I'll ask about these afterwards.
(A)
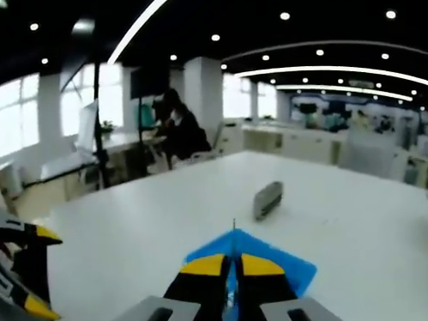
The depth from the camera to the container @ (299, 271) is 21.9 cm.
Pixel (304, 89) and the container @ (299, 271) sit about 589.2 cm from each other.
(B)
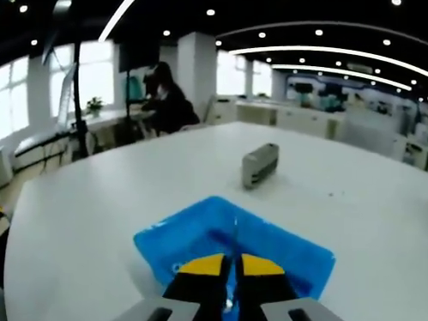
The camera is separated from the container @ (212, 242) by 22.2 cm.
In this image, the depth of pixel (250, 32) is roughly 364.8 cm.
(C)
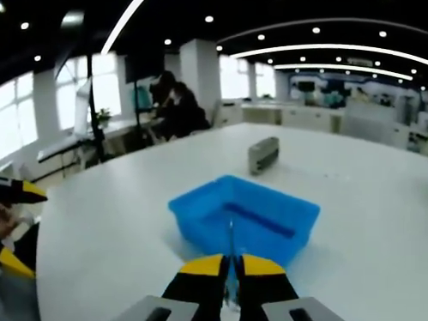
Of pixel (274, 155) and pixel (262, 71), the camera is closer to pixel (274, 155).
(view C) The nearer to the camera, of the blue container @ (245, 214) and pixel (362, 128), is the blue container @ (245, 214).
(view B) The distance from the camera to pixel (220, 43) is 432.9 cm.
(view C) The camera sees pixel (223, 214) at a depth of 28.9 cm.
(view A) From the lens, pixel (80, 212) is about 45.5 cm away.
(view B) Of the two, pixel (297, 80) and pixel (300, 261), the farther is pixel (297, 80).
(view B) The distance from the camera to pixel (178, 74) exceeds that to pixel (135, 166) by 340.5 cm.
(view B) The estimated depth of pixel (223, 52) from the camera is 457.0 cm.
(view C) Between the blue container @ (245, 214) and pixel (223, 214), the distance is 3.7 cm.
